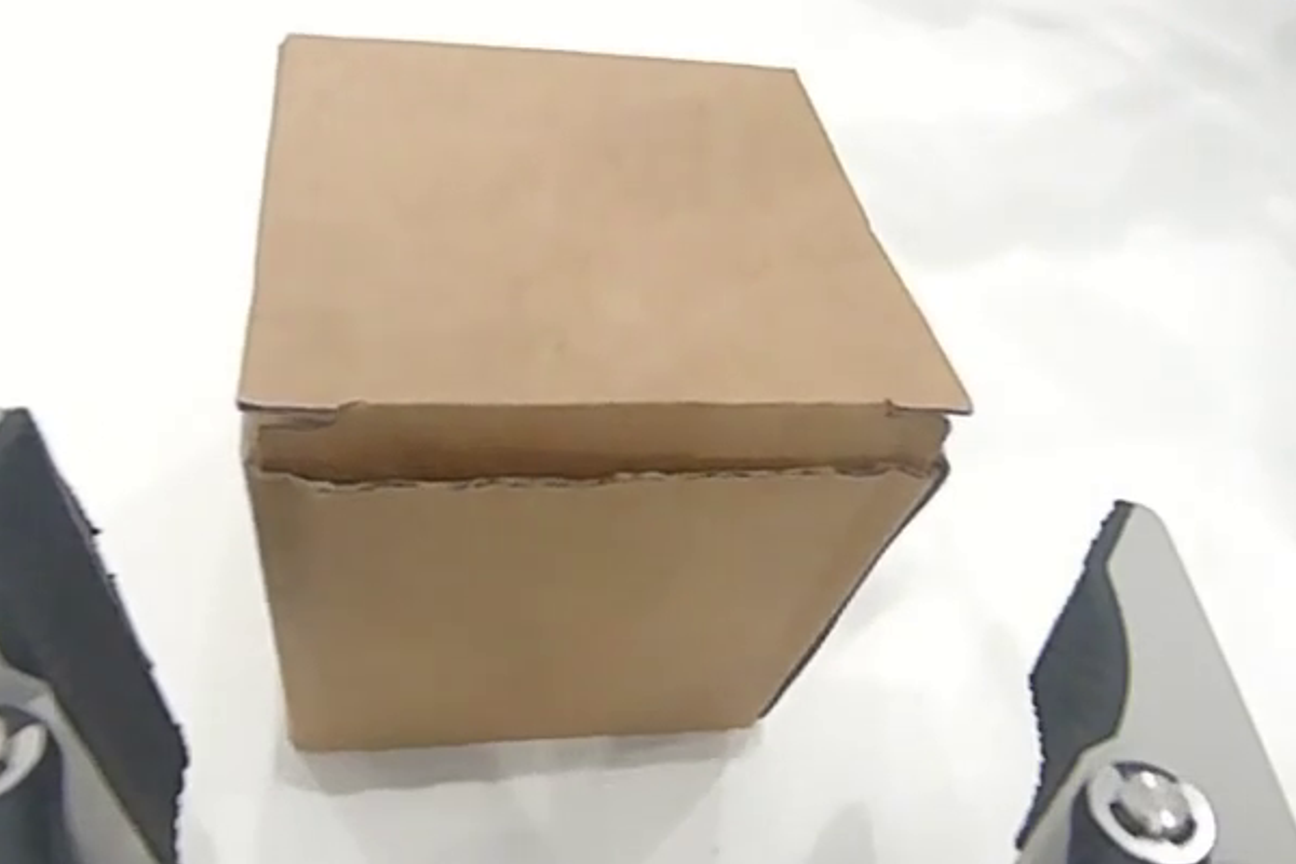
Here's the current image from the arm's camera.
Give your best guess for how wide the brown carton at x=592, y=374 is. Roughly is fine. Spell it out.
three inches
So how far away from us is the brown carton at x=592, y=374 in this picture? Roughly is fine. Spell it out.
five inches
